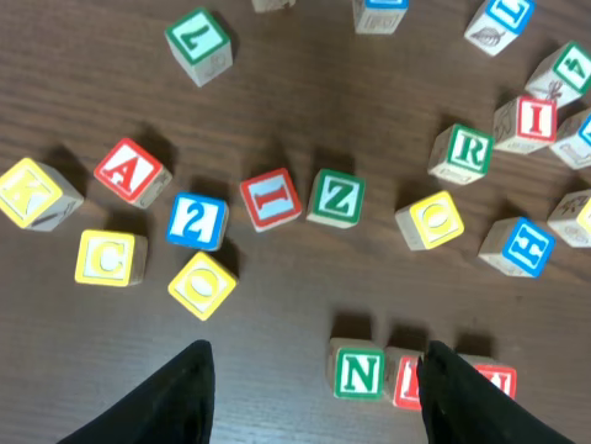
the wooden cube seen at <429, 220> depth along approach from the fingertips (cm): 16.0
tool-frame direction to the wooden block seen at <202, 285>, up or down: down
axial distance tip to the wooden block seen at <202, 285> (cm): 12.3
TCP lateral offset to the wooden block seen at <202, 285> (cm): 6.4 to the left
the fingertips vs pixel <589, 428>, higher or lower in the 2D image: higher
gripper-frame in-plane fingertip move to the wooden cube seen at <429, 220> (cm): 7.5 to the right and 3.9 down
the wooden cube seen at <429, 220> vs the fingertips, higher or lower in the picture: higher
